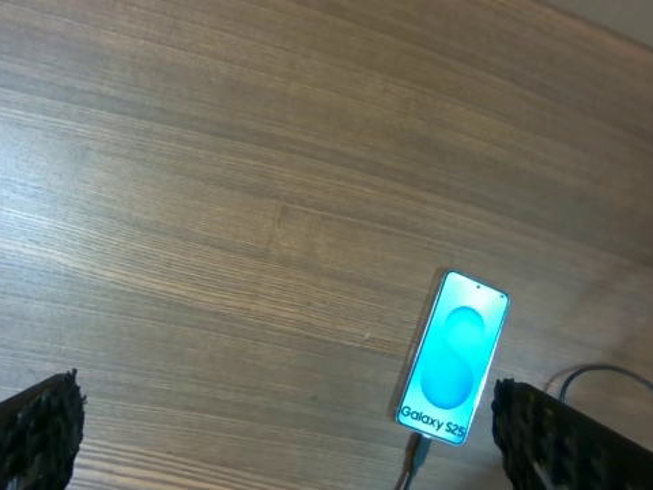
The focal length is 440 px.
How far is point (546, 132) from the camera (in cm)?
44.9
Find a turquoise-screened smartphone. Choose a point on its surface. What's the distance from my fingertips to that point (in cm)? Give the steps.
Where the fingertips would meet: pixel (292, 402), depth ≈ 9.5 cm
Turquoise-screened smartphone: pixel (470, 305), depth ≈ 40.7 cm
Forward = object depth - fingertip depth = 40.7 - 9.5 = 31.2 cm
Right of the fingertips ≈ 16.0 cm
Down from the fingertips ≈ 2.1 cm
Straight-line distance = √(forward² + right² + down²) = √(31.2² + 16.0² + 2.1²) = 35.1 cm
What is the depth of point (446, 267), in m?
0.414
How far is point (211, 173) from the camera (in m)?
0.378
